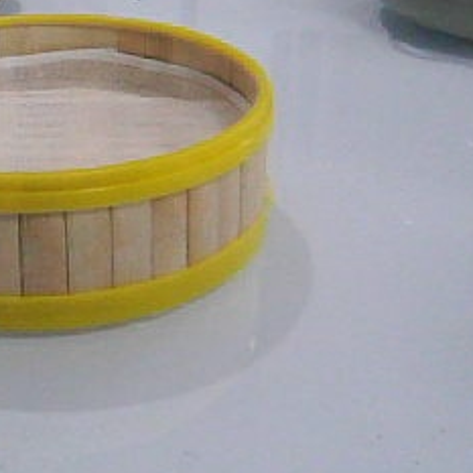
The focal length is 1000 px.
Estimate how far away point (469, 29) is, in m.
0.684
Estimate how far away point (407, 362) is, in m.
0.389
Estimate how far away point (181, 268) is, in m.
0.410
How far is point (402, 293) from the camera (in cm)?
43.4
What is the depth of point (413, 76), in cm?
68.3
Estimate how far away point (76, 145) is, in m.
0.500
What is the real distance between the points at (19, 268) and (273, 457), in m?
0.119
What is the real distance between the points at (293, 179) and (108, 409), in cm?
21.3
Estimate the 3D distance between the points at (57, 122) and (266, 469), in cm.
24.3
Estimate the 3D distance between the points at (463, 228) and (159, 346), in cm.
18.1
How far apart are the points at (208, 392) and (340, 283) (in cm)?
9.9
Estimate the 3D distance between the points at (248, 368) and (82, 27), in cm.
25.4
